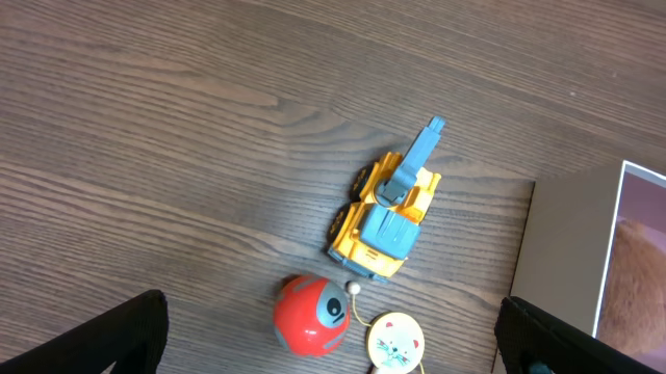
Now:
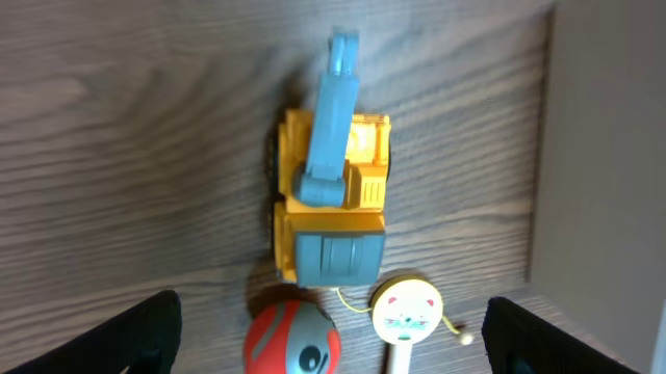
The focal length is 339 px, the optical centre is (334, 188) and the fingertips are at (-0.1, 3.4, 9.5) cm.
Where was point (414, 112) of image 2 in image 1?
[445, 201]
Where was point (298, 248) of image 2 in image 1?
[369, 213]
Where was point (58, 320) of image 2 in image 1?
[161, 220]
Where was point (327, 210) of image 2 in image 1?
[391, 205]
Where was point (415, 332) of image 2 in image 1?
[396, 365]
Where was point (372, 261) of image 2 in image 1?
[409, 239]
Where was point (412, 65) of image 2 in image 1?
[451, 175]
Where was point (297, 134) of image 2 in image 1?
[390, 161]
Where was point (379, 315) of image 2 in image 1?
[374, 334]
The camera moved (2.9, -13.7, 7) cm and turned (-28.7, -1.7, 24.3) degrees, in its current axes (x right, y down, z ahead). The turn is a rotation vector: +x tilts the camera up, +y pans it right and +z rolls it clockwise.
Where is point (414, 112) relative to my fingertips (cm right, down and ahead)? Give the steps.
Same point in image 1: (445, 201)
Lens distortion: small
Corrected for the turn = (445, 201) rotated by (28.7, 1.7, -24.3) degrees = (429, -38)
Shift in y = -38 - 112 = -150 px
Pixels from centre = -38 - 188 = -226 px
Depth = (focal length * move down - pixels from centre * move ahead) / shift = (339 * (-13.7) - (-226) * 7) / (-150) = (-4644.3 - (-1582)) / (-150) = -3062.3 / (-150) = 20.4 cm
Right of the camera = (x - centre x) * depth / focal length = (414 - 334) * 20.4 / 339 = 4.8 cm
Down from the camera = (y - centre y) * depth / focal length = (112 - 188) * 20.4 / 339 = -4.6 cm
From the fingertips = (right, down, depth) - fingertips = (4.8, -4.6, 20.4) - (-0.1, 3.4, 9.5) = (4.9, -8.0, 10.9) cm
Is that point where the fingertips would close? no
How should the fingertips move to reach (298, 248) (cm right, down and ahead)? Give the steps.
Same point in image 1: (369, 213)
Lens distortion: small
Corrected for the turn = (369, 213) rotated by (28.7, 1.7, -24.3) degrees = (352, 17)
Shift in y = 17 - 248 = -231 px
Pixels from centre = 17 - 188 = -171 px
Depth = (focal length * move down - pixels from centre * move ahead) / shift = (339 * (-13.7) - (-171) * 7) / (-231) = (-4644.3 - (-1197)) / (-231) = -3447.3 / (-231) = 14.9 cm
Right of the camera = (x - centre x) * depth / focal length = (298 - 334) * 14.9 / 339 = -1.6 cm
Down from the camera = (y - centre y) * depth / focal length = (248 - 188) * 14.9 / 339 = 2.6 cm
From the fingertips = (right, down, depth) - fingertips = (-1.6, 2.6, 14.9) - (-0.1, 3.4, 9.5) = (-1.5, -0.8, 5.4) cm
Is that point where the fingertips would close? no
